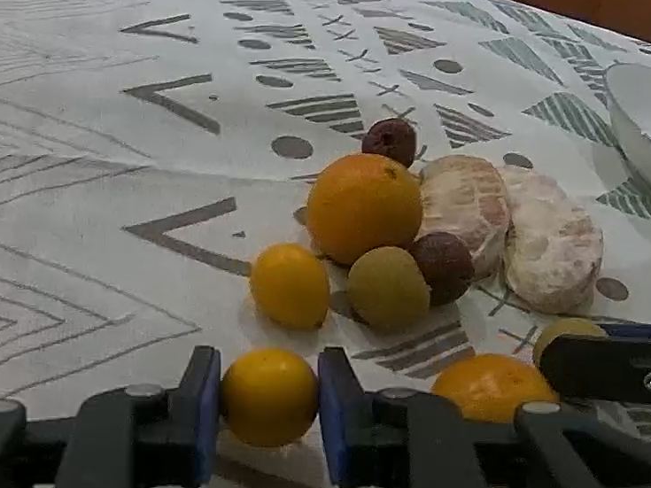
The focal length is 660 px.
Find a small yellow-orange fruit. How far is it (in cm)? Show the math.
Pixel: (290, 285)
Edge pixels: (290, 243), (290, 329)
Size in pixels = 329 − 243 = 86 px
Actual size ≈ 2.7 cm
Depth = focal length × actual size / size in pixels = 660 × 2.7 / 86 = 20.7 cm
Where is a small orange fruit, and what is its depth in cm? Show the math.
Pixel: (269, 396)
Edge pixels: (267, 348), (272, 448)
Size in pixels = √((272 − 267)² + (448 − 348)²) = 100 px
Actual size ≈ 2.1 cm
Depth = focal length × actual size / size in pixels = 660 × 2.1 / 100 = 13.9 cm
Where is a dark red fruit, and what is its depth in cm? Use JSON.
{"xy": [445, 256], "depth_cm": 21.9}
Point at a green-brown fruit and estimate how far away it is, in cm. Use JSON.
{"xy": [389, 287], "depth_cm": 20.4}
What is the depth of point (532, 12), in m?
0.584
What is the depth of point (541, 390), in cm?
16.7
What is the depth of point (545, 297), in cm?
23.1
